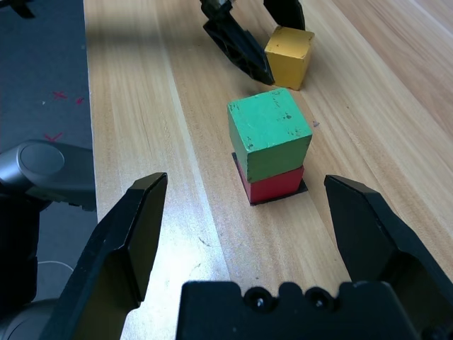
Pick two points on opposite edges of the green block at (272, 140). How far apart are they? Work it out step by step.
Real size ~ 5.3 cm
Endpoints: (258, 95), (282, 172)
Size in the image = sqrt((282 - 258)**2 + (172 - 95)**2) = 81 px
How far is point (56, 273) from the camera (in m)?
1.008
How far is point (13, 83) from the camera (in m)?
1.552
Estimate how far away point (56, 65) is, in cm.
159.3
